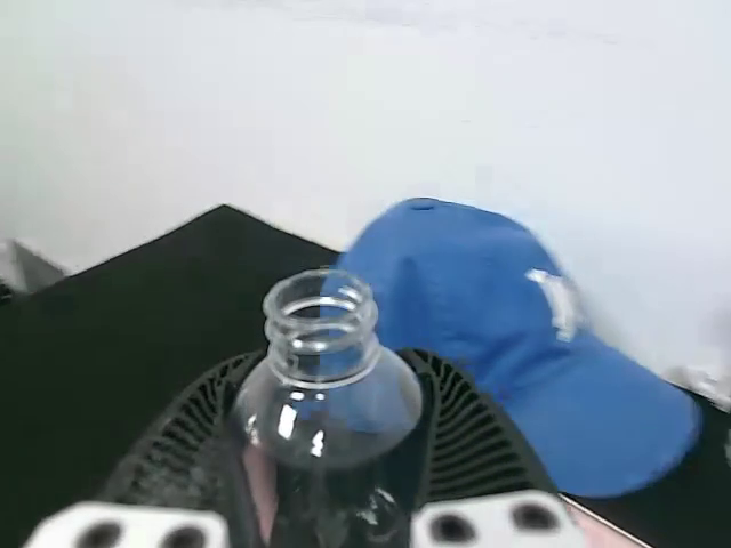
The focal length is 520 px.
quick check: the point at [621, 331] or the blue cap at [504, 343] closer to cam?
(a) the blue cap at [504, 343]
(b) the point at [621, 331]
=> (a)
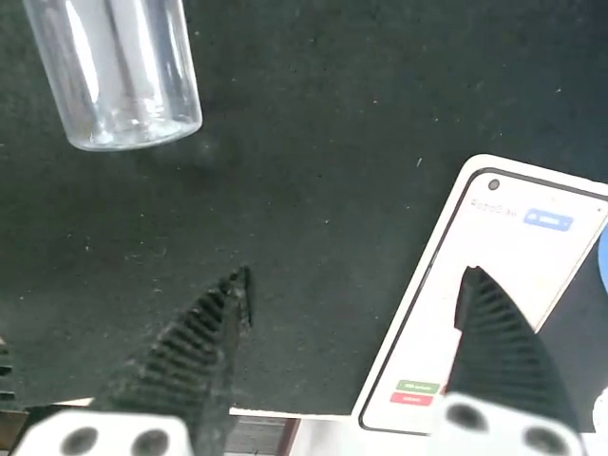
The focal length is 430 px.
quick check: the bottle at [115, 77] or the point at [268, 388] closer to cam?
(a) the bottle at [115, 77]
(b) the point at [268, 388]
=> (a)
